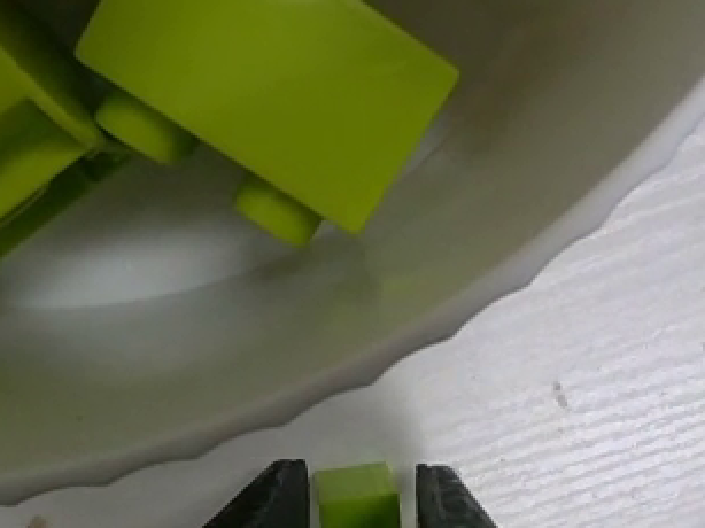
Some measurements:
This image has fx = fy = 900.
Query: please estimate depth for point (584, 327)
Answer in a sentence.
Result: The camera sees point (584, 327) at a depth of 6.1 in.
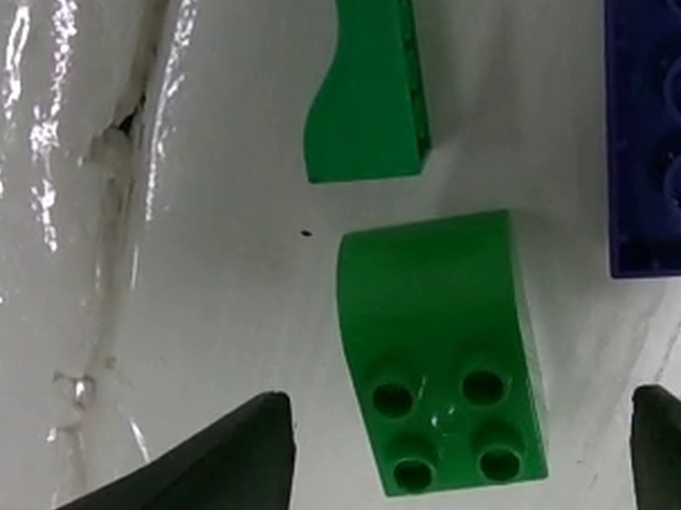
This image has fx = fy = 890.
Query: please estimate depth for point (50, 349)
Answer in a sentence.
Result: The camera sees point (50, 349) at a depth of 7.5 in.
